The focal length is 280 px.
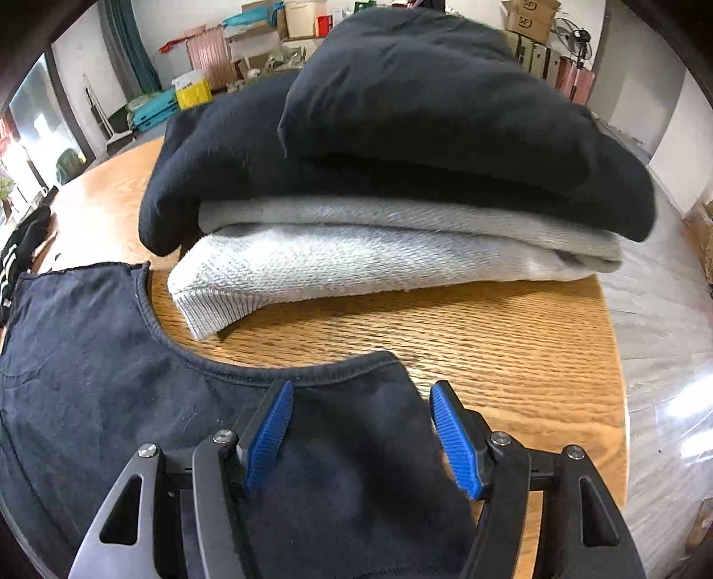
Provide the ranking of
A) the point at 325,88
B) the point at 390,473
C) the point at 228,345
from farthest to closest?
the point at 228,345 > the point at 390,473 > the point at 325,88

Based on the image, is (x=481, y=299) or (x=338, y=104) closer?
(x=338, y=104)

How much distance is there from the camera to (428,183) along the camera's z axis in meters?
0.115

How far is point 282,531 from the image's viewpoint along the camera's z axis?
0.317 ft

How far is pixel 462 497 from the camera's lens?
10.3 cm

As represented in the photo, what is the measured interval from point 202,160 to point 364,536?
206mm

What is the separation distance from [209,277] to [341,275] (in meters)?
0.068

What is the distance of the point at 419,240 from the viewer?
0.436ft

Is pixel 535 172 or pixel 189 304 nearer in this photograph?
pixel 535 172

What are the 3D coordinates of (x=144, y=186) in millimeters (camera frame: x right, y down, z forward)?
(-270, -157, 240)

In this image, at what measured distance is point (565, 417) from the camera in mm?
120

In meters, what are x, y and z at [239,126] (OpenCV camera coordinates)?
(-0.063, -0.099, 0.112)

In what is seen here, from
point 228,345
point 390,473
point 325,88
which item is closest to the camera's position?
point 325,88

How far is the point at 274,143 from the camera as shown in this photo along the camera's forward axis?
10.9cm

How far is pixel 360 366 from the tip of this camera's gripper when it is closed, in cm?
1.1

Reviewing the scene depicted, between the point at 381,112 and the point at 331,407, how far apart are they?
13.4 cm

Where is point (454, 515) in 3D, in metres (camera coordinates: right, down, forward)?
(0.046, 0.098, 0.099)

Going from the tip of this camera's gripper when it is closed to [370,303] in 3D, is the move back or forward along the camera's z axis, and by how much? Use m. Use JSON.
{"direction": "forward", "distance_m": 0.028}

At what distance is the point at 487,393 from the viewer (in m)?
0.131

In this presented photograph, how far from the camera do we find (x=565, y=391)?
5.02 inches

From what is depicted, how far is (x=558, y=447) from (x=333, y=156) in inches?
7.70

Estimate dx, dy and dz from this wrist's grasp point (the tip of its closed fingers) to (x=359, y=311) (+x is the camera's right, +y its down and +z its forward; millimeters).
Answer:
(0, -37, 26)

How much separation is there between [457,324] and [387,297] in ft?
0.143

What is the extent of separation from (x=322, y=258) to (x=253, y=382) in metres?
0.073

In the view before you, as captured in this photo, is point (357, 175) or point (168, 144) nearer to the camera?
point (357, 175)

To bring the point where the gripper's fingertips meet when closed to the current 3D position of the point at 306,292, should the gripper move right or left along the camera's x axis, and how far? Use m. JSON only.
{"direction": "left", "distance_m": 0.028}

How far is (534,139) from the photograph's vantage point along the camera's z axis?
81 millimetres
